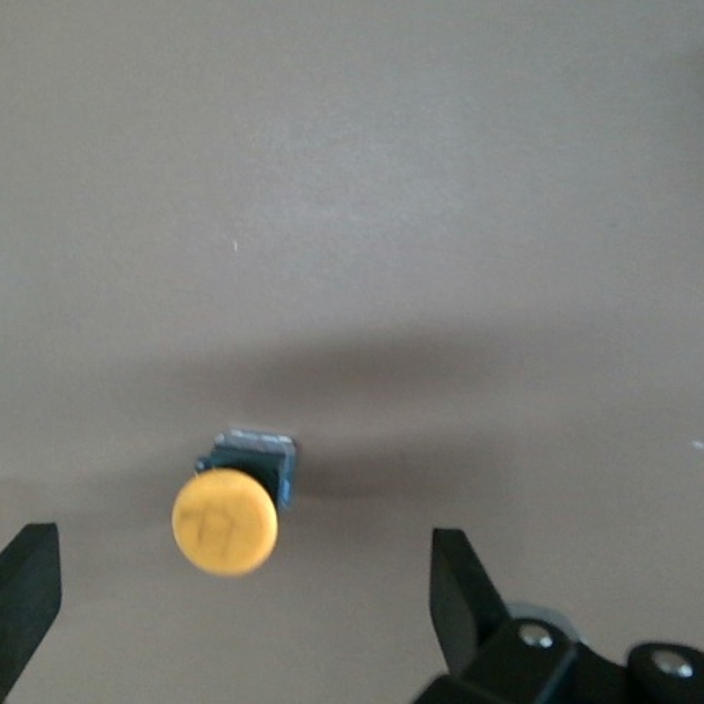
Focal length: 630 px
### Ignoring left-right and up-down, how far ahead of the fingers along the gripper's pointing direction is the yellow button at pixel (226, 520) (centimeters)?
approx. 6.5 centimeters

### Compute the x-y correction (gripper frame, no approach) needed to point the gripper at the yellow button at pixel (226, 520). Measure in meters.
0.013 meters to the left, 0.023 meters down

